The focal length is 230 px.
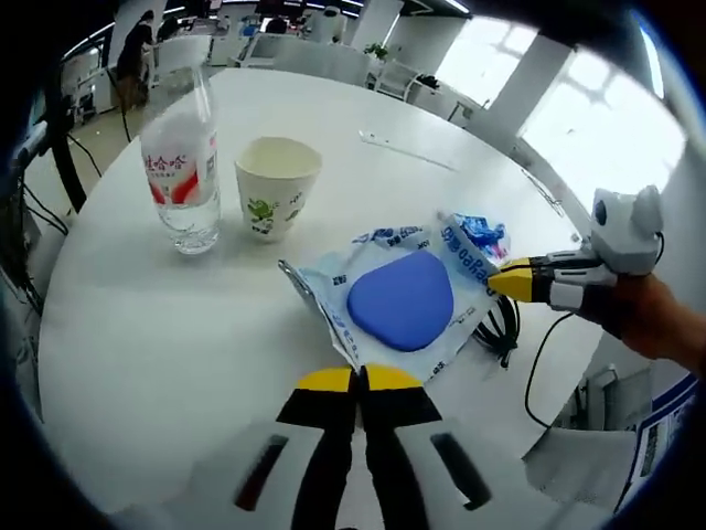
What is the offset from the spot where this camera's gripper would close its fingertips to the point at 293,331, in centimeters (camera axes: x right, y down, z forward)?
(-4.9, 0.3, 4.7)

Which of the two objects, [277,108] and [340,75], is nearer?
[277,108]

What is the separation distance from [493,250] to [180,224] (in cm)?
41.0

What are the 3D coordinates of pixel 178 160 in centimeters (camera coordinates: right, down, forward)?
(-10.9, -6.2, 9.8)

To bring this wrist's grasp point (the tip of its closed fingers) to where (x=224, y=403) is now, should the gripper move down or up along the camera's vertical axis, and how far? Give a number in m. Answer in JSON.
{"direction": "down", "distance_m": 0.046}

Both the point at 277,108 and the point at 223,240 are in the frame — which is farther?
the point at 277,108

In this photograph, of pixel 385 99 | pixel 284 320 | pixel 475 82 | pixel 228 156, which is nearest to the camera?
pixel 284 320

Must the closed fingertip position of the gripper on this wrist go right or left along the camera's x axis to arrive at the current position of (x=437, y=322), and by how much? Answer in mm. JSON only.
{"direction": "right", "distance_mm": 64}

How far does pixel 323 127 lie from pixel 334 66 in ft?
2.327

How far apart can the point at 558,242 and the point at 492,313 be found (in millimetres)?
699

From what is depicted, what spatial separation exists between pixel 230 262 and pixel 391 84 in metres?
3.383

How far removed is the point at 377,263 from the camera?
18.2 cm

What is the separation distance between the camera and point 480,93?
2.486m

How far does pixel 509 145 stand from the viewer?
2.026m

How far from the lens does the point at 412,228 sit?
22.5 cm

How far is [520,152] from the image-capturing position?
1.944m

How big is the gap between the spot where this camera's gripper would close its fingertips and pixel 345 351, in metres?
0.009

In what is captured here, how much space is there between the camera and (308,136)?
354 mm

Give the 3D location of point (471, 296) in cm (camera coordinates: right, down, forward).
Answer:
(10.8, 3.2, 20.6)

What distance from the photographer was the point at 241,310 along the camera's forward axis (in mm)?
163

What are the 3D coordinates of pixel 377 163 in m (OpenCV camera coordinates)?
(0.030, -0.171, 0.374)

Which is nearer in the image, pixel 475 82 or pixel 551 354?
pixel 551 354

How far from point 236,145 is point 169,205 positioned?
0.216 meters

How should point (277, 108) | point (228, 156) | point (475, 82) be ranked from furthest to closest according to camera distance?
1. point (475, 82)
2. point (277, 108)
3. point (228, 156)

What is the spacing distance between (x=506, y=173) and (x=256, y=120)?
0.966 m

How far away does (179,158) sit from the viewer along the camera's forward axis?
0.319 ft

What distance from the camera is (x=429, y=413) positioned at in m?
0.069
